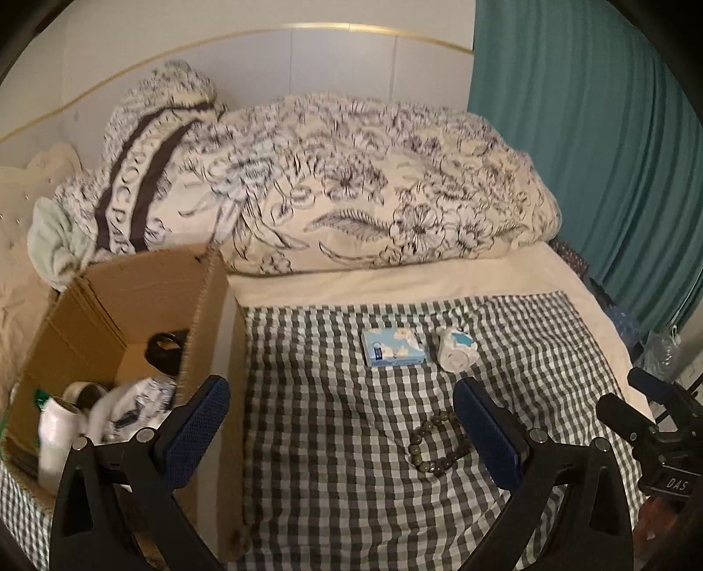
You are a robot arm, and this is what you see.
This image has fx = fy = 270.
Looking through the camera, the blue tissue pack is about 0.327 m away.
Measured along its longest side, the blue tissue pack is about 0.073 m.
The 3D distance between the brown cardboard box at (154, 284) and the grey-and-white checked cloth at (335, 496) comes to 0.297 m.
